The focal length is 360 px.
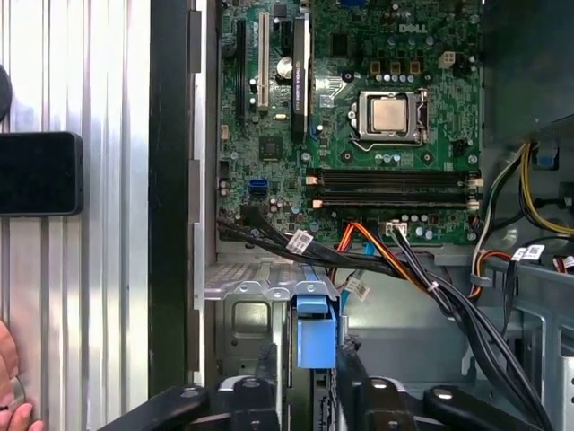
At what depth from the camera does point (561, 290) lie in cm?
23.0

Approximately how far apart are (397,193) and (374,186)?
2.2 centimetres

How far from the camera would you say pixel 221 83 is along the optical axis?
32.9 cm

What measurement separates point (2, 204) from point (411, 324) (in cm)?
41.2

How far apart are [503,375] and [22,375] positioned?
0.42m

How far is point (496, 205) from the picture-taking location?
34.0 cm

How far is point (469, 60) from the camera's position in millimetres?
328

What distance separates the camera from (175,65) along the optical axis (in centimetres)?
17.2

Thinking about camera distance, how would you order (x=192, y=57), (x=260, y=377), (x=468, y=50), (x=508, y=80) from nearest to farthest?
1. (x=260, y=377)
2. (x=192, y=57)
3. (x=508, y=80)
4. (x=468, y=50)

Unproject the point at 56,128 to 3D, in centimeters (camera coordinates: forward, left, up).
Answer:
(34.3, 22.6, 8.8)

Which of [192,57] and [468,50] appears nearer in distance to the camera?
[192,57]

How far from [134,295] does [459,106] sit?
14.24 inches

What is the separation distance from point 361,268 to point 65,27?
0.36 meters

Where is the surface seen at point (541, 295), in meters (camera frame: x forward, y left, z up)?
(0.249, -0.180, -0.054)

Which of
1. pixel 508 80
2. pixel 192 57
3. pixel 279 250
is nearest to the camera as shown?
pixel 192 57

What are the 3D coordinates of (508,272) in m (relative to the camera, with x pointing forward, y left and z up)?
(0.271, -0.170, -0.041)

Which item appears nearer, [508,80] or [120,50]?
[508,80]

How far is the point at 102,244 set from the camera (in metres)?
0.35

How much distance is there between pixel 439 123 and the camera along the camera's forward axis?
1.085ft

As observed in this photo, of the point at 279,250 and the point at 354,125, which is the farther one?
the point at 354,125

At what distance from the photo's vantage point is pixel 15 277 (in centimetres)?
34.6

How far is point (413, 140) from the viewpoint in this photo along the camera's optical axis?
0.33 meters

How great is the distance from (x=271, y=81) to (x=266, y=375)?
0.28 meters
